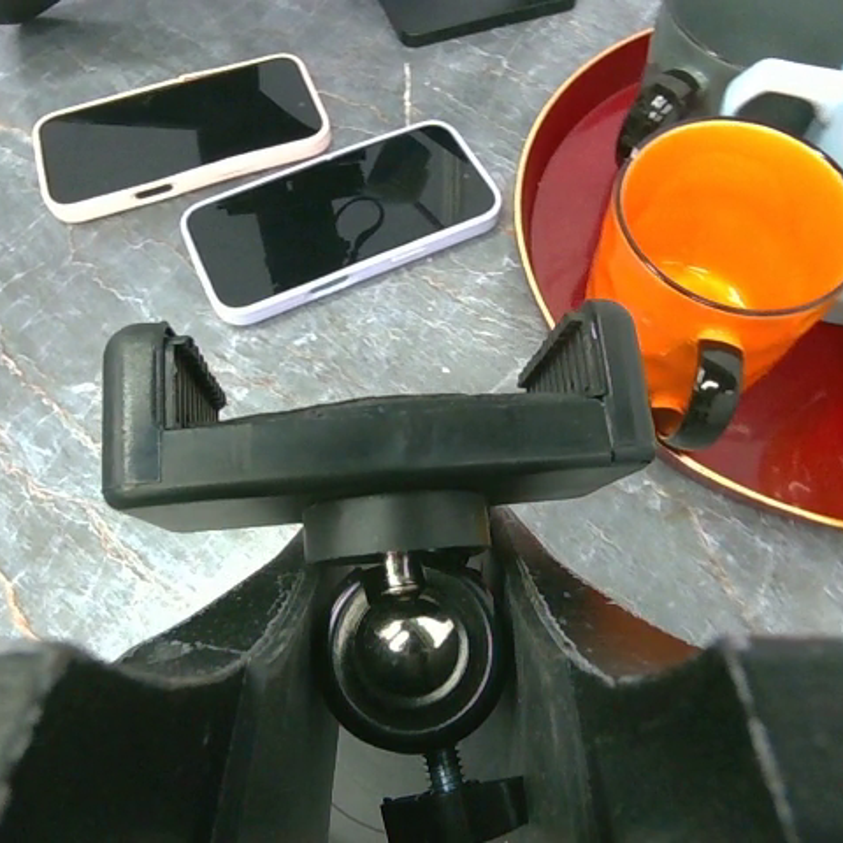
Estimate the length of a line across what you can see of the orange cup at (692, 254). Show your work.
True size ~ 8.2 cm
Edge pixels: (615, 188), (795, 342)
Size in pixels = sqrt((795 - 615)**2 + (342 - 188)**2) = 237 px
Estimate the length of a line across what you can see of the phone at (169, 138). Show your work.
True size ~ 15.2 cm
Edge pixels: (39, 175), (319, 96)
Size in pixels = sqrt((319 - 39)**2 + (175 - 96)**2) = 291 px
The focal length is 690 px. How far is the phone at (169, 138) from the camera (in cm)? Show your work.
Distance = focal length * true size / size in pixels = 690 * 15.2 / 291 = 36.0 cm
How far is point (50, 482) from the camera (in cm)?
29.1
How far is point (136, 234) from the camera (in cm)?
34.8
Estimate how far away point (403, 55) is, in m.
0.40
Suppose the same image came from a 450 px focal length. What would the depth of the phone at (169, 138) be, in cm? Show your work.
Distance = focal length * true size / size in pixels = 450 * 15.2 / 291 = 23.5 cm
